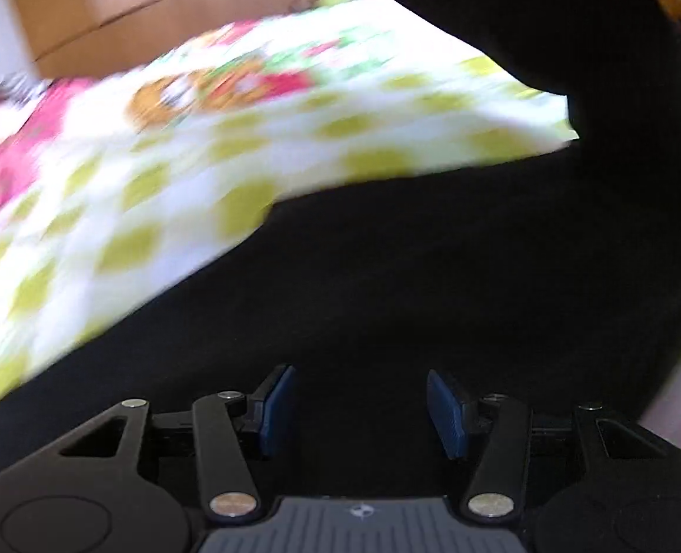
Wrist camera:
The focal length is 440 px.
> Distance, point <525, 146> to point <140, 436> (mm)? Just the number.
367
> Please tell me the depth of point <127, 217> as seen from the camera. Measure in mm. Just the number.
386
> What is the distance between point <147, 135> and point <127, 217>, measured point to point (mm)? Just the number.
214
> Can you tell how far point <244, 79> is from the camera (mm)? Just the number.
658
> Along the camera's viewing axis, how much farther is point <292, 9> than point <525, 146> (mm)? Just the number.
1620
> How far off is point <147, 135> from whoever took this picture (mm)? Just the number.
541
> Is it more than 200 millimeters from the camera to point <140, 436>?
Nope.
